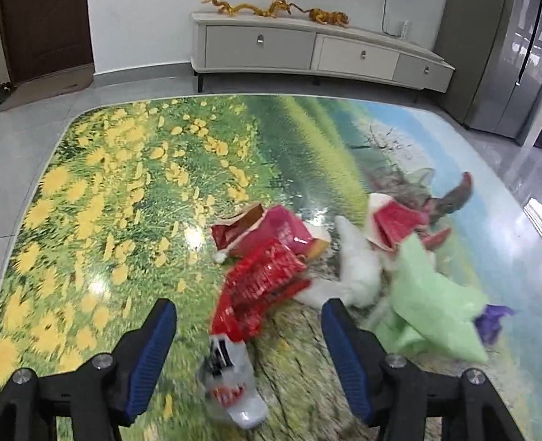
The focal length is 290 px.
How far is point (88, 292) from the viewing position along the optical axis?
160mm

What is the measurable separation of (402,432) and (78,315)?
18.1 cm

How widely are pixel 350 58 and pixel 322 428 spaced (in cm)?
178.8

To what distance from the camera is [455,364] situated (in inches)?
6.11

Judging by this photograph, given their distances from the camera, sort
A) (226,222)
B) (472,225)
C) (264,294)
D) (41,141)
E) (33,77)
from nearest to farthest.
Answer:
(264,294)
(226,222)
(472,225)
(41,141)
(33,77)

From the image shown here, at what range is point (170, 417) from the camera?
12.0 centimetres

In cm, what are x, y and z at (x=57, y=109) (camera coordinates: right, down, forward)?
(-118.2, -63.7, 123.2)

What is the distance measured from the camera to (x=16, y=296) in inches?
5.64

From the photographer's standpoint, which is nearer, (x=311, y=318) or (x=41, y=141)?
(x=311, y=318)

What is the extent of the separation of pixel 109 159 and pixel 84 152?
39 mm

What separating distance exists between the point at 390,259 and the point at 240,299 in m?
0.102

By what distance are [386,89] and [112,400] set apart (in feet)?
7.393

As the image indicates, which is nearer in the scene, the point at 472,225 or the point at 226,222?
the point at 226,222

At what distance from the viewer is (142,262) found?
182mm

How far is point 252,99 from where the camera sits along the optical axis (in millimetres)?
361

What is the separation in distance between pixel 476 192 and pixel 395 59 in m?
1.689

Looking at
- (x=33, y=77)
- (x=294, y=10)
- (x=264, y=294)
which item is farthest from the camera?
(x=33, y=77)

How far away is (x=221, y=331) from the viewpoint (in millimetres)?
132

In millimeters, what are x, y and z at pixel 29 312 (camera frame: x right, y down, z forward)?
(-161, 62, 139)

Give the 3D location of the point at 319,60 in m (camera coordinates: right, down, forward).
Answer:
(0.286, -0.898, 1.465)

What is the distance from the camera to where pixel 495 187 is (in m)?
0.322

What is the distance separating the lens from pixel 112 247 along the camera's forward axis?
0.187m

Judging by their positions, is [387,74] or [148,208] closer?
[148,208]
